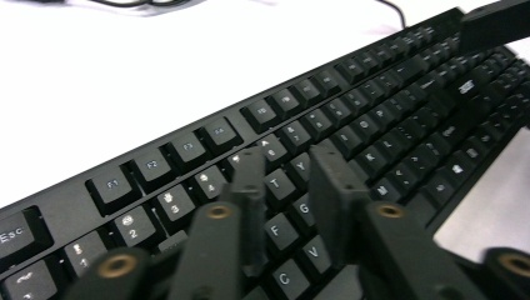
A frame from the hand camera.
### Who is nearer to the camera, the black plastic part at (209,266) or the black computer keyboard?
The black plastic part.

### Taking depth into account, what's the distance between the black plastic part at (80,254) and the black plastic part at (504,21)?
236 millimeters.

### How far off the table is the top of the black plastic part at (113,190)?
23 millimeters.

